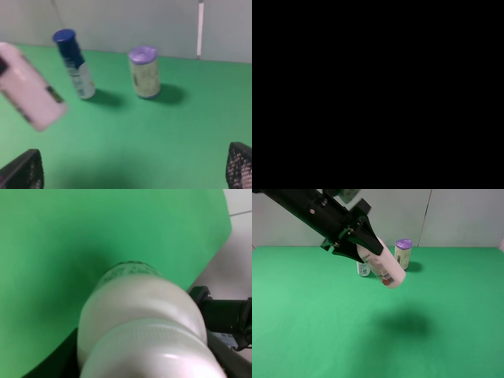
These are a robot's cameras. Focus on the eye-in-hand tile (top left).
**Is the gripper lined up with the blue-capped bottle at pixel [72, 63] to within 50 millimetres? Yes or no?**
No.

**Is the gripper lined up with the purple-lidded beige can at pixel [144, 71] to within 30 millimetres? Yes or no?**
No.

